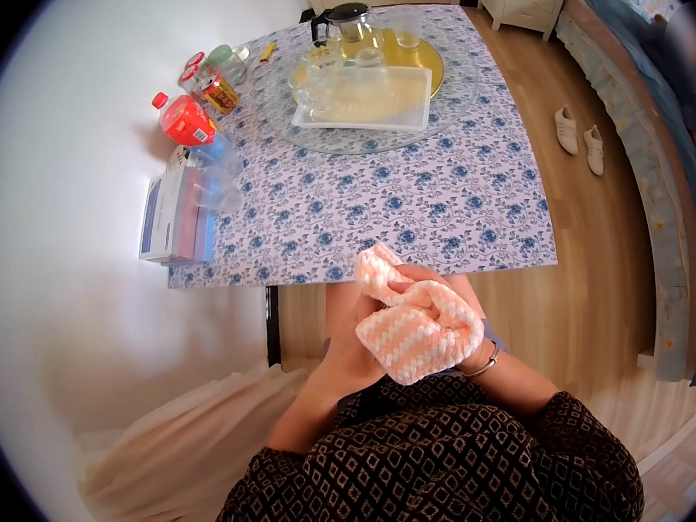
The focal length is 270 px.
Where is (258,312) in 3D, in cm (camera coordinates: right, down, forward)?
(-33.6, 19.0, 95.2)

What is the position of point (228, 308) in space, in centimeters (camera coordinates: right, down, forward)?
(-37.8, 14.8, 77.8)

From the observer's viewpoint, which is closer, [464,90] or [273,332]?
[464,90]

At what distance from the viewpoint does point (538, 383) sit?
0.236 meters

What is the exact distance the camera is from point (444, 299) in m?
0.199

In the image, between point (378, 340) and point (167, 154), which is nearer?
point (378, 340)

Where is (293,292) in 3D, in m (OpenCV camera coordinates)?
(-0.223, 0.128, 1.077)

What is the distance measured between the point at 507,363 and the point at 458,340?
0.133m

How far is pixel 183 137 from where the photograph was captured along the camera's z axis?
0.408m

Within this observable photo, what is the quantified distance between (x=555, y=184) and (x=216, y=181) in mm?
1293

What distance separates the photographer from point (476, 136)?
1.361ft

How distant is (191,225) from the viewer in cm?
48.4

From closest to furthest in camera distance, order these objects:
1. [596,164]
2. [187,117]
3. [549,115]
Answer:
1. [187,117]
2. [596,164]
3. [549,115]

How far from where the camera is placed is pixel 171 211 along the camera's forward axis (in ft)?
1.434

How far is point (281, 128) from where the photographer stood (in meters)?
0.505

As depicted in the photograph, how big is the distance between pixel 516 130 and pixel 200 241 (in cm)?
67.6

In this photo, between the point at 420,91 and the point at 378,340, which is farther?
the point at 420,91

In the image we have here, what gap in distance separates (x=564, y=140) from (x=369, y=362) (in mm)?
1383

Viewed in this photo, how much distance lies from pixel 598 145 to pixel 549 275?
829mm

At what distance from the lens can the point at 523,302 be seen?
0.874 meters

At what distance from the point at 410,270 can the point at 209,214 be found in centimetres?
43.7

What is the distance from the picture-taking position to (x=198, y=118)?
0.407m

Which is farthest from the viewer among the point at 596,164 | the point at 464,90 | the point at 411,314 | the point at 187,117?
the point at 596,164
